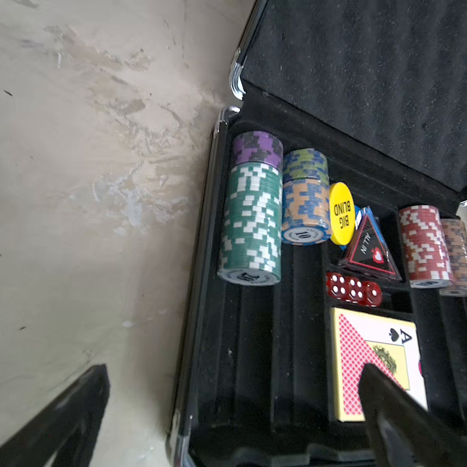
Prompt: Point to the slim case, then give the depth in cm. Write 'skip' for anything that's not in the picture.
Response: column 234, row 79, 19.0 centimetres

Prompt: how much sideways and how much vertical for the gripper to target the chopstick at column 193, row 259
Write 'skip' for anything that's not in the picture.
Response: skip

